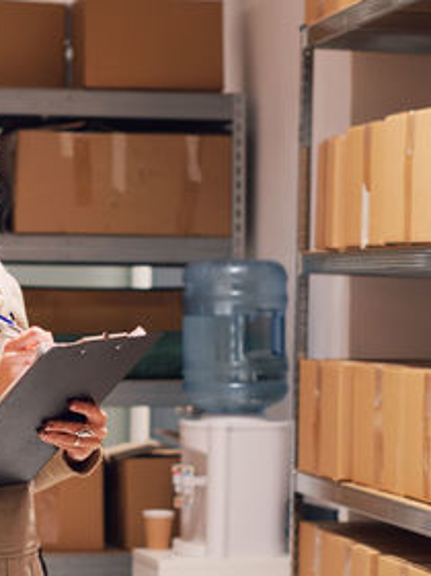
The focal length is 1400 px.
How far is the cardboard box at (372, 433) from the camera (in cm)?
360.0
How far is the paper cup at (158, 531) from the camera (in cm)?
473.0
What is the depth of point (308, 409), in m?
4.023
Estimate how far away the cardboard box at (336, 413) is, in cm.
383.8
